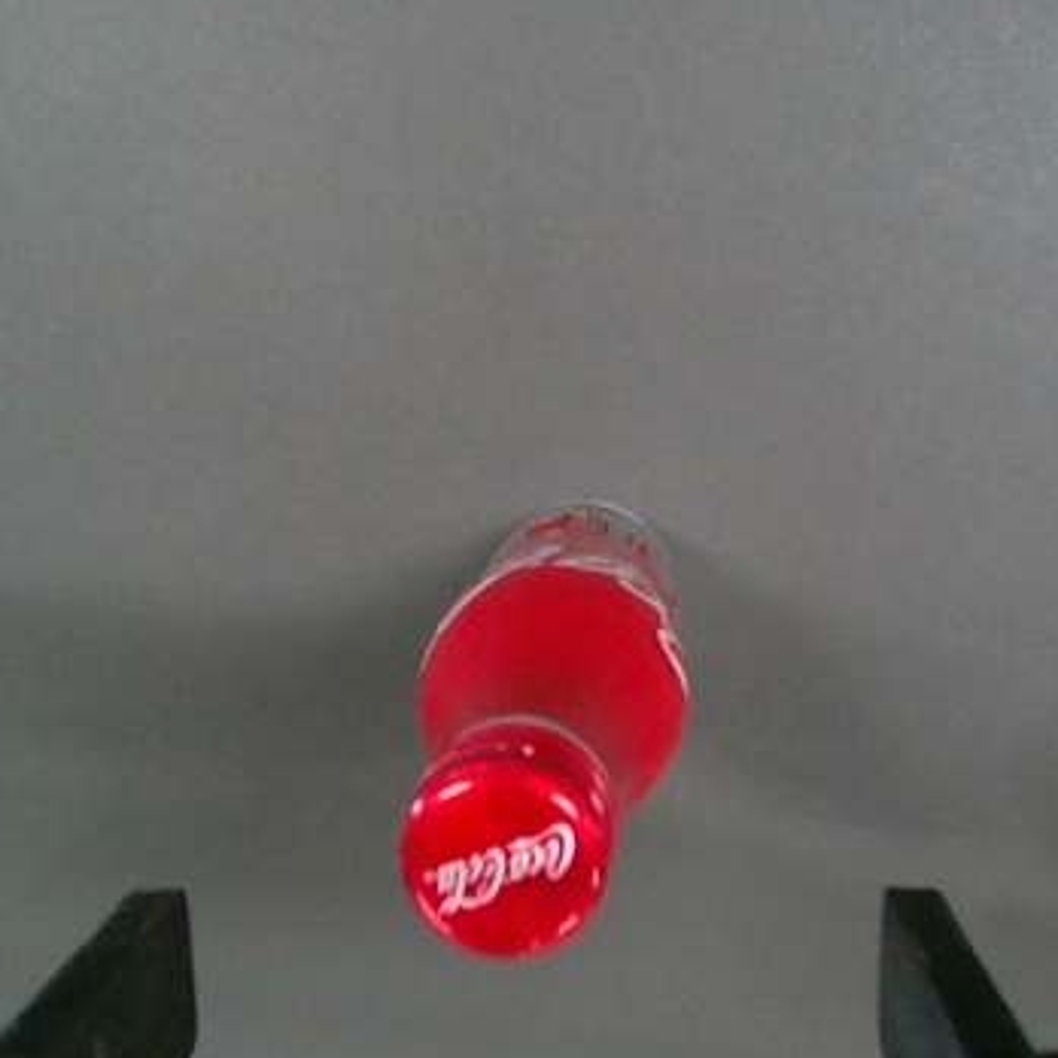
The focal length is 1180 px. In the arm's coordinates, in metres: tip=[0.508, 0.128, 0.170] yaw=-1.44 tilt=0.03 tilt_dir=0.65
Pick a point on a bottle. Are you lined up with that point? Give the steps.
Bottle: pixel (554, 667)
Going straight down, the gripper lands at: (524, 911)
Gap right in the image ≈ 0.002 m
Gap up in the image ≈ 0.021 m
Image right, in the arm's axes = (cos(yaw), sin(yaw)) = (cos(-1.44), sin(-1.44)) = (0.130, -0.991)
Image up, in the arm's axes = (-sin(yaw), cos(yaw)) = (0.991, 0.130)
Move = gap right × image right + gap up × image up = 0.002 × (0.130, -0.991) + 0.021 × (0.991, 0.130) = (0.021, 0.001) m
Goal = tip + move = (0.508, 0.128) + (0.021, 0.001) = (0.529, 0.129) m
Length of the move = √(0.021² + 0.001²) = 0.021 m
Lined up (within 0.02 m)? 0.021 ≥ 0.02, so no
